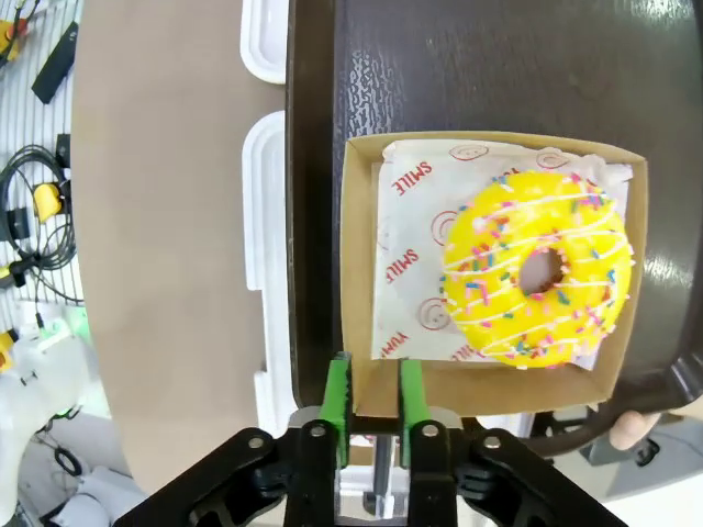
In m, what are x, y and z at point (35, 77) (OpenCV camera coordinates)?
(-0.599, -0.370, 0.508)

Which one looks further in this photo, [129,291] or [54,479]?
[54,479]

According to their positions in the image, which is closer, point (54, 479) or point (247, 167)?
point (247, 167)

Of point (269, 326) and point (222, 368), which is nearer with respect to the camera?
point (269, 326)

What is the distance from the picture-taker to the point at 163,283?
436 millimetres

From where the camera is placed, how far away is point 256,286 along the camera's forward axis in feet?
1.319

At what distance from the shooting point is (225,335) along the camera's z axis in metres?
0.448

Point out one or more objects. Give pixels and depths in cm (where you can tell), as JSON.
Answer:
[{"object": "dark brown tray", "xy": [461, 65], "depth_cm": 20.9}, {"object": "cardboard box", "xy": [363, 276]}, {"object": "yellow sprinkled donut", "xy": [536, 280]}]

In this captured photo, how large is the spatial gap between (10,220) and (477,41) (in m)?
0.822

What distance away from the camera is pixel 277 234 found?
0.406 metres

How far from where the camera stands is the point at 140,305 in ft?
1.464

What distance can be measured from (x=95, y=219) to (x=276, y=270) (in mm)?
250

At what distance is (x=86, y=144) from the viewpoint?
39.8 centimetres

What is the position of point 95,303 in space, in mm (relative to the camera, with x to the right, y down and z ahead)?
(-342, 41, 451)

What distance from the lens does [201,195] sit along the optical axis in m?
0.408

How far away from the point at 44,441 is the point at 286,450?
2.609 meters

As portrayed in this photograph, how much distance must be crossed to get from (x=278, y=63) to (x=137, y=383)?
440mm

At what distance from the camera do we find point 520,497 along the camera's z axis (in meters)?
0.078
